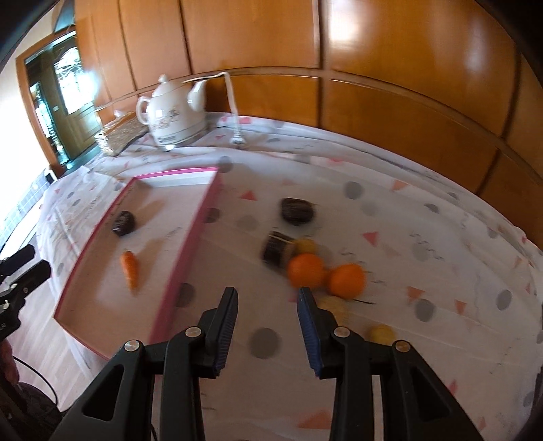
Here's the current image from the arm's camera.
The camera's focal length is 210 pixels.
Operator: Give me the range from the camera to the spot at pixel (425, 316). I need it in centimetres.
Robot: approx. 17.8cm
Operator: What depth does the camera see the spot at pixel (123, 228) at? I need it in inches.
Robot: approx. 10.3in
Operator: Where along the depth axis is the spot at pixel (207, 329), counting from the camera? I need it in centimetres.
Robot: approx. 8.1cm
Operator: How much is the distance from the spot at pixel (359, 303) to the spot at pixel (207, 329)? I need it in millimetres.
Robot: approx. 177mm
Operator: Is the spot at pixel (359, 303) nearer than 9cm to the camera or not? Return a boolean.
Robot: false
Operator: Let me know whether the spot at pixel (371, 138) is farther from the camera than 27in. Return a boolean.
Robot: false
